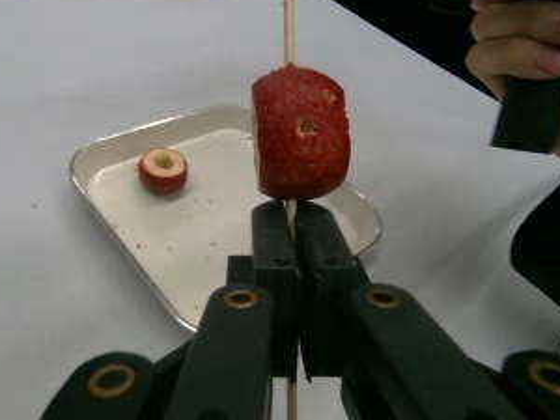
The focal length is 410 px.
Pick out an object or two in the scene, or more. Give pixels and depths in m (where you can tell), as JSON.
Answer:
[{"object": "tray", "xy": [83, 163], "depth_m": 0.227}, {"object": "red cored fruit", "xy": [301, 131], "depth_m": 0.088}, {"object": "thin wooden skewer", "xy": [286, 23]}]

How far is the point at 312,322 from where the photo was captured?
78 millimetres

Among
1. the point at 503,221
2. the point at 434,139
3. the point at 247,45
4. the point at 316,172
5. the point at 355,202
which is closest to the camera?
the point at 316,172

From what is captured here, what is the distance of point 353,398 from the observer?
0.240 feet

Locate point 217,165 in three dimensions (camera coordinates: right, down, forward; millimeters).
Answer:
(-43, -31, 277)

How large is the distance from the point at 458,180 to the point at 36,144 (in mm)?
324

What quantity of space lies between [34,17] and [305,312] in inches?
15.72

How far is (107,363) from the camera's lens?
0.058 meters

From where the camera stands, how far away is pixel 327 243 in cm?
8.5

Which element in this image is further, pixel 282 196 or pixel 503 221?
pixel 503 221

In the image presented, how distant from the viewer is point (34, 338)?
0.168m

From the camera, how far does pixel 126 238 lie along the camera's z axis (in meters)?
0.215

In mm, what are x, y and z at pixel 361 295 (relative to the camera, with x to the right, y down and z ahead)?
(14, 15, 72)

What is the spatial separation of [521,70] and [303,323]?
149mm

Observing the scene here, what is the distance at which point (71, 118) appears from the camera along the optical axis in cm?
27.1

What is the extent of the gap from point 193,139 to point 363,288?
0.237 metres

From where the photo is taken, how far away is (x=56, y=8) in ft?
1.208

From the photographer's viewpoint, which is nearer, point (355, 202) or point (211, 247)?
point (211, 247)
